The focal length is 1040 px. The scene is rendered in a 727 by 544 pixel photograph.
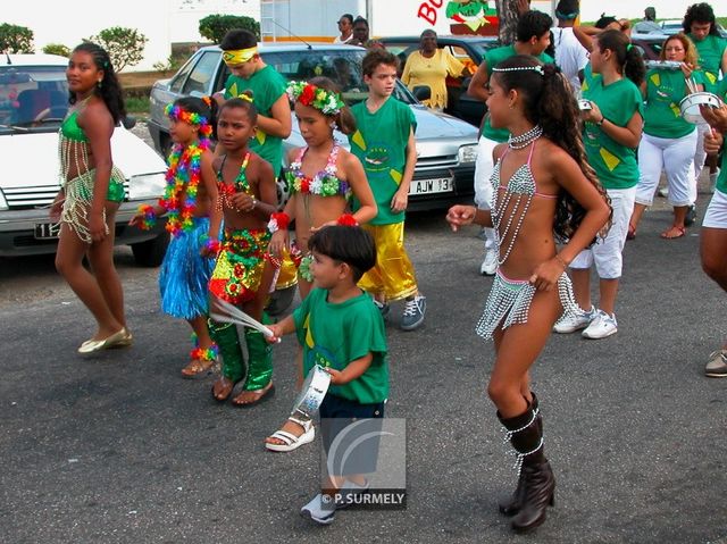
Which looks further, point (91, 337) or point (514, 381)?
point (91, 337)

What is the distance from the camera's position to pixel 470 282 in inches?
320

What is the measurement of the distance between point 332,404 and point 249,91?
2.31 metres

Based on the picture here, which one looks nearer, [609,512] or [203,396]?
[609,512]

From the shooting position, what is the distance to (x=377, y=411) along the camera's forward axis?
4195 millimetres

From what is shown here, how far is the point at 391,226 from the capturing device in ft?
22.2

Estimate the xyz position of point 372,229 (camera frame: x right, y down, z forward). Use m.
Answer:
(0.06, -0.27, 6.77)

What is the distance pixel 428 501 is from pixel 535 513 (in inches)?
20.2

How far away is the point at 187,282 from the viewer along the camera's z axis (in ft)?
18.7

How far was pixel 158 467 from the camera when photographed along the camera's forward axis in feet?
15.9

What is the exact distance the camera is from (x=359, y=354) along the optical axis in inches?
159

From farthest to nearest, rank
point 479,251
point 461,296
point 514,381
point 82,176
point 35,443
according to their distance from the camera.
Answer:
point 479,251 → point 461,296 → point 82,176 → point 35,443 → point 514,381

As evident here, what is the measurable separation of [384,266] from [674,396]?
6.75ft

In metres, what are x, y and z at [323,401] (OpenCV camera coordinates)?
(-0.16, 0.53, 4.22)

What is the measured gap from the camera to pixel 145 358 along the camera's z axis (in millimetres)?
6418

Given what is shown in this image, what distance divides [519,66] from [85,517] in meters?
2.57

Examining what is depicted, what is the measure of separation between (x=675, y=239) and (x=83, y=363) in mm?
5614

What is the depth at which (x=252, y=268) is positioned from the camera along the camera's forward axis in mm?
5430

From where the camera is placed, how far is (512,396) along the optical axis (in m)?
4.06

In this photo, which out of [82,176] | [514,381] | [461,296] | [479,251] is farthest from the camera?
[479,251]

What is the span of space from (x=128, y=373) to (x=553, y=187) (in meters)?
3.13

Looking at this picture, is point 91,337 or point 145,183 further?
point 145,183

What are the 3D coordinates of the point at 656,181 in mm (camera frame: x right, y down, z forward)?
(2598, -807, 9195)
